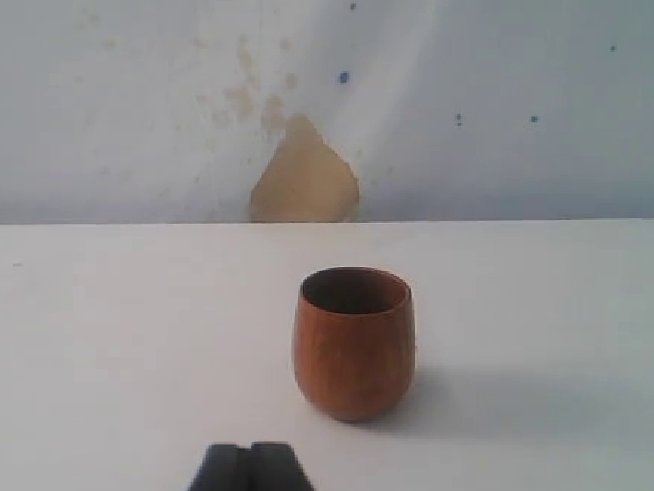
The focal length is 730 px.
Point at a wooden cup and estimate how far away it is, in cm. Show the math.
Pixel: (353, 340)
Edge pixels: (353, 267), (353, 422)
Apparent size = 422 − 267 = 155 px
Physical size ≈ 9.5 cm
Distance = focal length × physical size ÷ apparent size = 730 × 9.5 ÷ 155 = 44.7 cm
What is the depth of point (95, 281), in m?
0.633
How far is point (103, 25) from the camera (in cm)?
68.2
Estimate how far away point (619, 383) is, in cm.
47.1
